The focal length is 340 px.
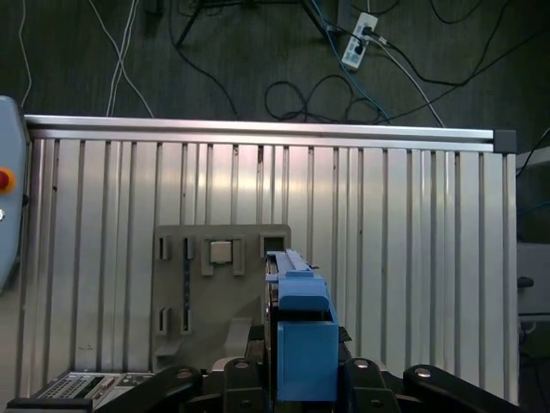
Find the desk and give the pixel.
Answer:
(412, 224)

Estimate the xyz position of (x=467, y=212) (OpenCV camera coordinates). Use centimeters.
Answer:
(31.5, 0.3, 54.7)

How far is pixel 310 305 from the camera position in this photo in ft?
0.382

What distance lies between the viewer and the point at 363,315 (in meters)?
0.533

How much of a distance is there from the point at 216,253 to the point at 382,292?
0.269 meters

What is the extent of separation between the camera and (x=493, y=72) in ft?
4.724

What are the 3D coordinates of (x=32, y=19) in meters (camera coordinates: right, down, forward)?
(-1.000, -0.793, 1.402)

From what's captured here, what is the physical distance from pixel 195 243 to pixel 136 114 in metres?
1.067

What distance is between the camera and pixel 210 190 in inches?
21.12

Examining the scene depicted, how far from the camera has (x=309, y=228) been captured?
0.540 meters

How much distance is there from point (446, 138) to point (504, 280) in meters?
0.247

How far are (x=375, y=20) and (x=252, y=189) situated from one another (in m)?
1.244

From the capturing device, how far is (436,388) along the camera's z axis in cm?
10.3

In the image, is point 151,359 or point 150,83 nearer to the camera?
point 151,359

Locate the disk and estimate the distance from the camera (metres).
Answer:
(296, 297), 0.116 metres

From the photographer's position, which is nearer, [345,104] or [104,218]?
[104,218]

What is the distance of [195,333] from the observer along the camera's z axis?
20.32 inches

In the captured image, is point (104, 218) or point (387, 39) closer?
point (104, 218)

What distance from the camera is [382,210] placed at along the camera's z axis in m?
0.545
